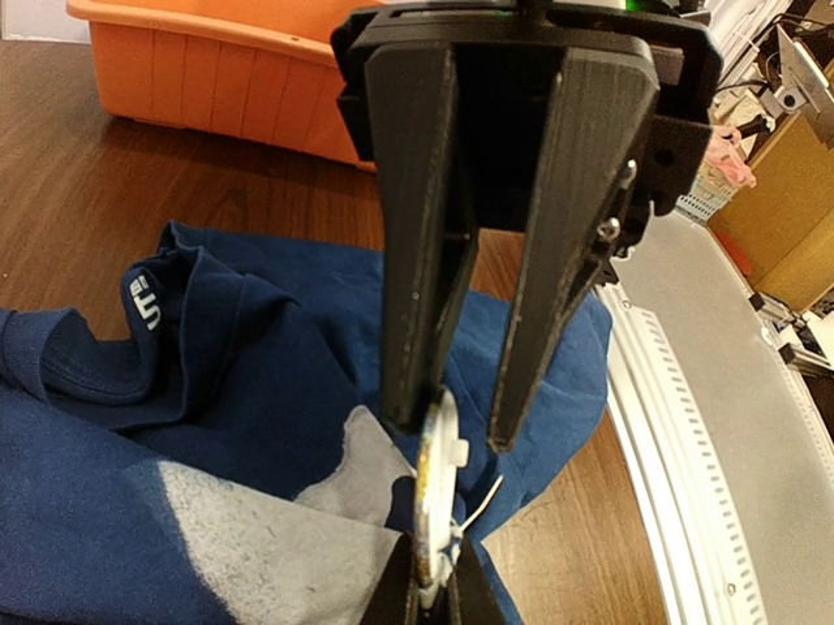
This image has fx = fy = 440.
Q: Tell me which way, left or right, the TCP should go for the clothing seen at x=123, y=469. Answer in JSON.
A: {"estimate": "left"}
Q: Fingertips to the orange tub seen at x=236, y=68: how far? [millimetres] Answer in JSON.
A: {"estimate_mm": 307}
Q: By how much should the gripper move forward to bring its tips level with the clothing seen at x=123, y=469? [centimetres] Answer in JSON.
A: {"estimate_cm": 0.6}
